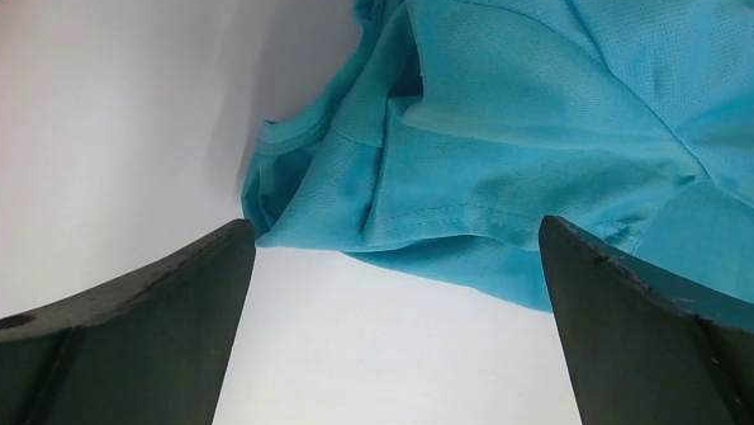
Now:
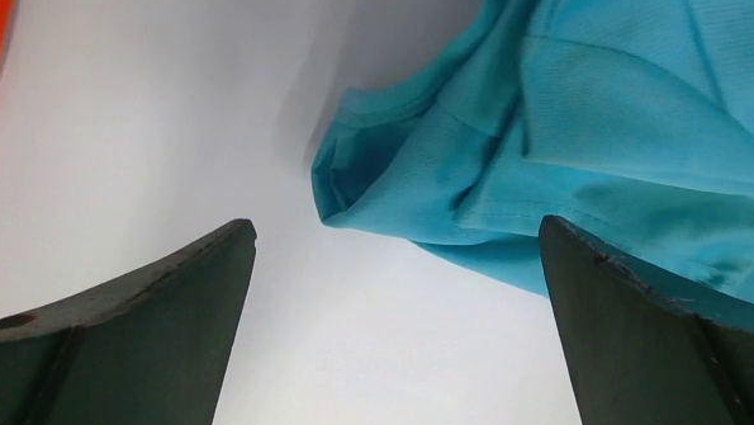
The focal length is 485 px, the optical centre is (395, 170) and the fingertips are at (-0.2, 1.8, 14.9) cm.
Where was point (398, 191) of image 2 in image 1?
[311, 209]
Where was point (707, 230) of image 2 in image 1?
[601, 199]
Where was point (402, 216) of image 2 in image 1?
[320, 229]
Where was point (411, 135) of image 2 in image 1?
[314, 157]
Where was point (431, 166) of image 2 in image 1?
[335, 183]
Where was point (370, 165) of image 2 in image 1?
[288, 188]
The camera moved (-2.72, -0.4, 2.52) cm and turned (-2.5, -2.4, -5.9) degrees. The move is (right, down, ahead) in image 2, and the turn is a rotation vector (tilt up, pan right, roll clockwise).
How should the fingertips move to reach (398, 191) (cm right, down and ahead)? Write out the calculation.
In image 1: (311, 209)
Lens distortion: small
Corrected for the turn = (311, 209) rotated by (2.5, 2.4, 5.9) degrees = (329, 180)
Parallax in x = 329 - 398 = -69 px
Pixels from centre = 329 - 395 = -66 px
Depth = (focal length · move right - pixels from centre · move ahead) / parallax = (485 · (-2.72) - (-66) · 2.52) / (-69) = (-1319.2 - (-166.32)) / (-69) = -1152.88 / (-69) = 16.7 cm
Right of the camera = (x - centre x) · depth / focal length = (398 - 395) · 16.7 / 485 = 0.1 cm
Down from the camera = (y - centre y) · depth / focal length = (191 - 170) · 16.7 / 485 = 0.7 cm
Offset = (right, down, depth) - fingertips = (0.1, 0.7, 16.7) - (-0.2, 1.8, 14.9) = (0.3, -1.1, 1.8) cm
Would closing now pinch that exact spot? no
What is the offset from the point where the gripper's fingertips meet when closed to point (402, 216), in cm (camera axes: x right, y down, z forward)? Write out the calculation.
In image 1: (320, 229)
Lens distortion: small
Corrected for the turn = (320, 229) rotated by (2.5, 2.4, 5.9) degrees = (336, 200)
Parallax in x = 336 - 402 = -66 px
Pixels from centre = 336 - 395 = -59 px
Depth = (focal length · move right - pixels from centre · move ahead) / parallax = (485 · (-2.72) - (-59) · 2.52) / (-66) = (-1319.2 - (-148.68)) / (-66) = -1170.52 / (-66) = 17.7 cm
Right of the camera = (x - centre x) · depth / focal length = (402 - 395) · 17.7 / 485 = 0.3 cm
Down from the camera = (y - centre y) · depth / focal length = (216 - 170) · 17.7 / 485 = 1.7 cm
Offset = (right, down, depth) - fingertips = (0.3, 1.7, 17.7) - (-0.2, 1.8, 14.9) = (0.5, -0.1, 2.8) cm
Would closing now pinch that exact spot? no
